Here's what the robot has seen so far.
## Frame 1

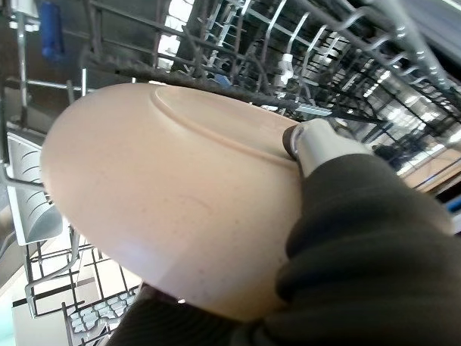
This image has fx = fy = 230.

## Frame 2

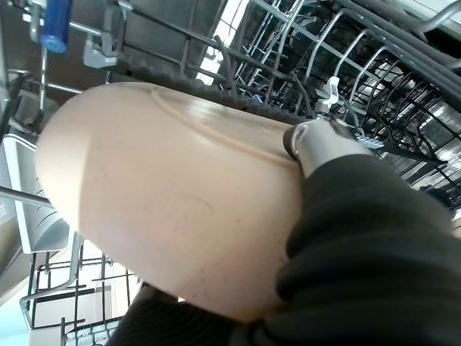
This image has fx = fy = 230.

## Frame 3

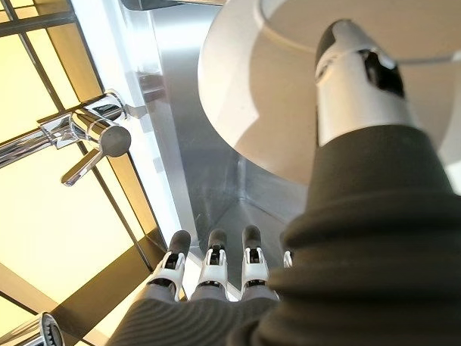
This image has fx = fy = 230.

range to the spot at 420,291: 4.0 cm
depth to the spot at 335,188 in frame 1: 6.3 cm
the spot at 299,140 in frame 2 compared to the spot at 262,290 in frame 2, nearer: the spot at 262,290 in frame 2
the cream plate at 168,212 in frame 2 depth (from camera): 8.0 cm
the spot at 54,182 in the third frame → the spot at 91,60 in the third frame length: 22.1 cm
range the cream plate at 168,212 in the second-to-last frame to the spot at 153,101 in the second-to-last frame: 5.0 cm
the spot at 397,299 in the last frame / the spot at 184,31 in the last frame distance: 33.3 cm
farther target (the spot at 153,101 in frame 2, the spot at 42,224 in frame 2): the spot at 42,224 in frame 2
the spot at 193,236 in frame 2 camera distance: 7.8 cm
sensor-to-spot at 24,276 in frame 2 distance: 31.2 cm
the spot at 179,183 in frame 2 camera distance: 8.4 cm
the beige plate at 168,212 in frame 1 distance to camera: 7.9 cm
